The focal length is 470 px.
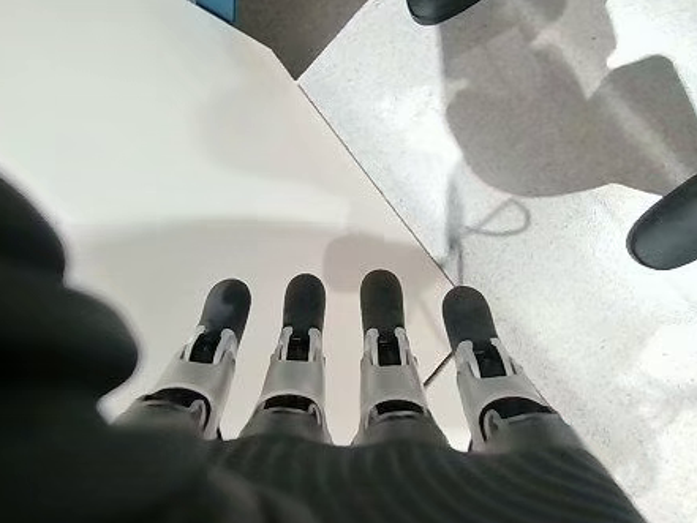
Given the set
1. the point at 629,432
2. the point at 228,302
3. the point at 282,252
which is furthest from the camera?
the point at 629,432

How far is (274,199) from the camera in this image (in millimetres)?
315

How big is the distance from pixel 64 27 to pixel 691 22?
20.25 inches

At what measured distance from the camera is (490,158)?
0.527 meters

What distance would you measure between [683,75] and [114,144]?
49.1 centimetres

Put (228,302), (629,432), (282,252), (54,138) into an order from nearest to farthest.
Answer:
(228,302) → (54,138) → (282,252) → (629,432)

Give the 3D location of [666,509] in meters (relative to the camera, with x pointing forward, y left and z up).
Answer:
(0.458, -0.311, -0.243)

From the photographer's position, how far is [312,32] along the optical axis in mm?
593

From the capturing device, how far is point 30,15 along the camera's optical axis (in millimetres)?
247

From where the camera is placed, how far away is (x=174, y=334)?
0.588ft

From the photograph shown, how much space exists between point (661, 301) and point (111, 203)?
1.592ft

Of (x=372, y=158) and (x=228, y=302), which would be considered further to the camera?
(x=372, y=158)

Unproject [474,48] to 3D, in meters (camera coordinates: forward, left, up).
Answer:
(0.531, -0.132, 0.225)

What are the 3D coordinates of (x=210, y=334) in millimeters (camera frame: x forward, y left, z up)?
(118, 36, -19)

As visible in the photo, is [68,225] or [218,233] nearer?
[68,225]

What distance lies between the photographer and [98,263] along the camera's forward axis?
0.569 ft

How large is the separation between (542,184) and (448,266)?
12.7cm

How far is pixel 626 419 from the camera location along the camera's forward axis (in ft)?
1.555

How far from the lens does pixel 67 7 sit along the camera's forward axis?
0.281 meters

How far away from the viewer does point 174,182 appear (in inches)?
9.67

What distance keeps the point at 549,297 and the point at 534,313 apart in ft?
0.071

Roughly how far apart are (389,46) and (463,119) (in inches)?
4.97

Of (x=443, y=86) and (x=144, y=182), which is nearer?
(x=144, y=182)
